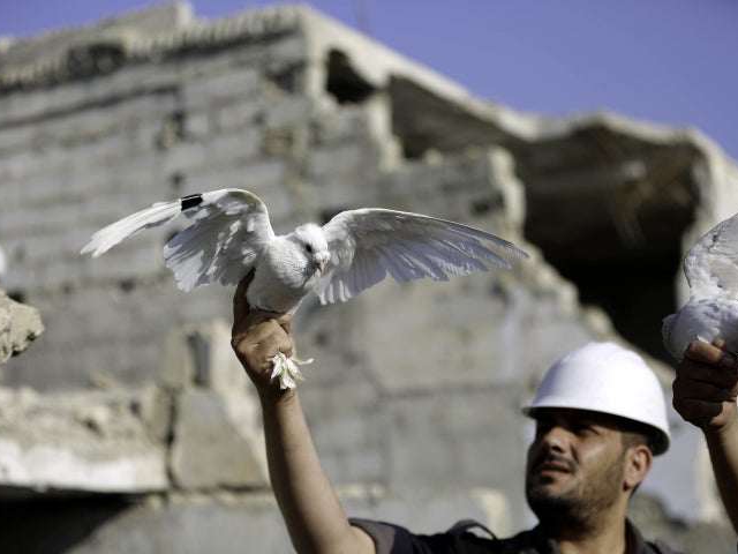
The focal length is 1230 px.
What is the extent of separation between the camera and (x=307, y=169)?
10148 mm

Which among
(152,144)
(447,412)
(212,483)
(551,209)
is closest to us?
(212,483)

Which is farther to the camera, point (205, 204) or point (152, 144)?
point (152, 144)

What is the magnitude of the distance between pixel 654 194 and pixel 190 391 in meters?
7.55

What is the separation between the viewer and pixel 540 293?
898 cm

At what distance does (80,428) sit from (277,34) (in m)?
5.52

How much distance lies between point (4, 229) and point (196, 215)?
9274 mm

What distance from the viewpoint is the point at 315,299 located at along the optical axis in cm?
962

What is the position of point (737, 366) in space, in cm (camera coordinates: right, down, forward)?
(82, 20, 274)

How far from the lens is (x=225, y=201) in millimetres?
2886

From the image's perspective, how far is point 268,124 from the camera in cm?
1040

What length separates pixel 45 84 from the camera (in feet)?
38.6

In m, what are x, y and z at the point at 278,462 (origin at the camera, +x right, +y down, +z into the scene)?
(-0.22, 0.46, 3.04)

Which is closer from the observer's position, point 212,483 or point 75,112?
point 212,483

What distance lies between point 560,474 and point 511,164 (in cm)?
897

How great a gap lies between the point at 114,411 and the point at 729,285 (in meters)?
3.71

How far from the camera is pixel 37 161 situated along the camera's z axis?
11643mm

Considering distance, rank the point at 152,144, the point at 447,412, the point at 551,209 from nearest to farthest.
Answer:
the point at 447,412, the point at 152,144, the point at 551,209

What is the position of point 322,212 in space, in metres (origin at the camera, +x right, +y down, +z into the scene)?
(-0.38, -0.52, 10.03)

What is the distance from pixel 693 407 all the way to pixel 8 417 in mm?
3308

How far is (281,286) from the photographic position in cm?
281

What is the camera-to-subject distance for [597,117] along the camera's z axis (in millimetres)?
11332

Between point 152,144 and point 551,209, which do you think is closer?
point 152,144
